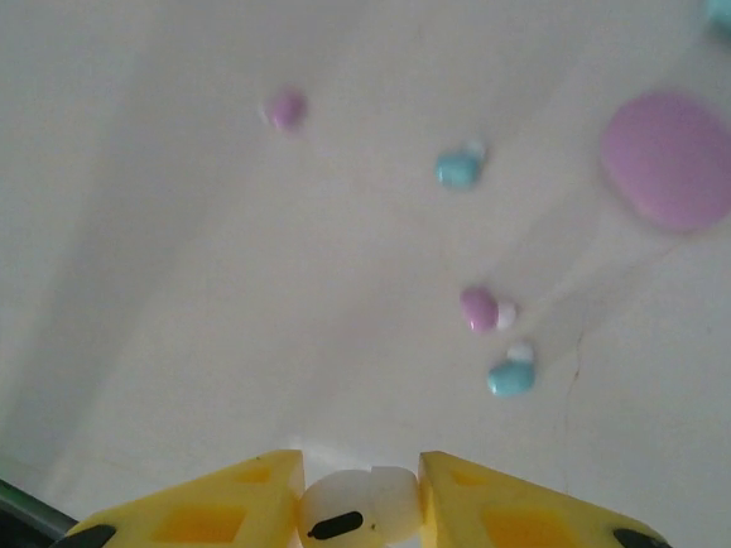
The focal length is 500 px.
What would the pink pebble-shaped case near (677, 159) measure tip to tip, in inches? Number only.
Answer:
2.3
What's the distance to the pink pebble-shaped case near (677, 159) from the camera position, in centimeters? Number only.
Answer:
19.5
